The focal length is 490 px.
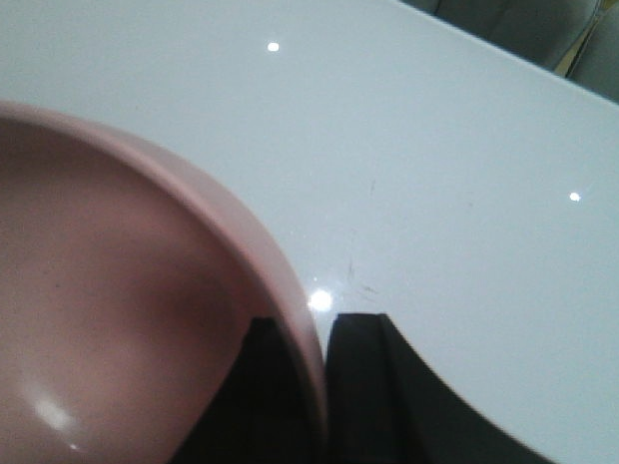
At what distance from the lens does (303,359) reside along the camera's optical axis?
9.4cm

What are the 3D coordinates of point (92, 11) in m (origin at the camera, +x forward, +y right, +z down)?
(0.552, -0.244, -0.248)

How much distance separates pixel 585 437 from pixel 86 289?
1.058 ft

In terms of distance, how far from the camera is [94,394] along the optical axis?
153mm

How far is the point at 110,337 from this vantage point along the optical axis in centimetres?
15.5

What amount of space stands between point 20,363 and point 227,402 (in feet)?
0.335

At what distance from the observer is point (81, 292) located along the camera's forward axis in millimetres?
153

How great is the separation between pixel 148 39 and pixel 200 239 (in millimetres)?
468

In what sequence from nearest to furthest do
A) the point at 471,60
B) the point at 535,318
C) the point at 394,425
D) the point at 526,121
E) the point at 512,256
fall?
the point at 394,425
the point at 535,318
the point at 512,256
the point at 526,121
the point at 471,60

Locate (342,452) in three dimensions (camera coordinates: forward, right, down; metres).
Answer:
(0.078, 0.005, 0.034)

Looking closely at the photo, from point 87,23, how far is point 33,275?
48.3 centimetres

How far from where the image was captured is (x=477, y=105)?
533 millimetres

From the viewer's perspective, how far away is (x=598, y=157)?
502mm

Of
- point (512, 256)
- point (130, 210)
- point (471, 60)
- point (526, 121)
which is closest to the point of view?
point (130, 210)

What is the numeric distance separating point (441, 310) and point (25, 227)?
0.970 ft

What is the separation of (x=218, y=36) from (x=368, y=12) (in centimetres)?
20.4

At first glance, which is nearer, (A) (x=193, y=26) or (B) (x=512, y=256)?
(B) (x=512, y=256)

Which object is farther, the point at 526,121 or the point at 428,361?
the point at 526,121

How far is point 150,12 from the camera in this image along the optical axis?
1.854 feet

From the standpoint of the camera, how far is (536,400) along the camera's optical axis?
0.336 metres

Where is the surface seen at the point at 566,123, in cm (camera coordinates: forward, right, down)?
(53.2, 27.7, -11.7)

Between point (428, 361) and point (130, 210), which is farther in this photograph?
point (428, 361)

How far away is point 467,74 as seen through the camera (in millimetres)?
568
